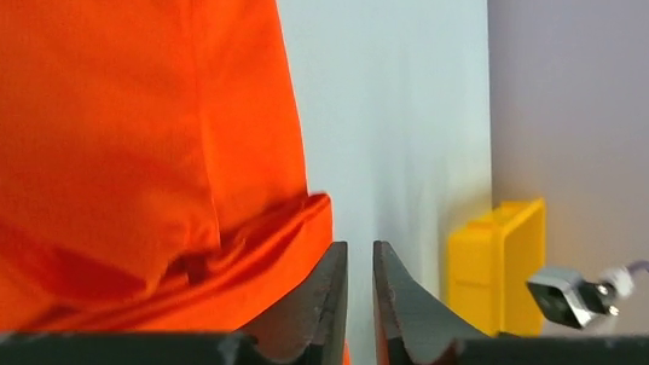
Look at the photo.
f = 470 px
**Question:** How long is a straight line from the fingertips to the orange cloth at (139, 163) in millimeters? No need to be exact.
**Answer:** 86 mm

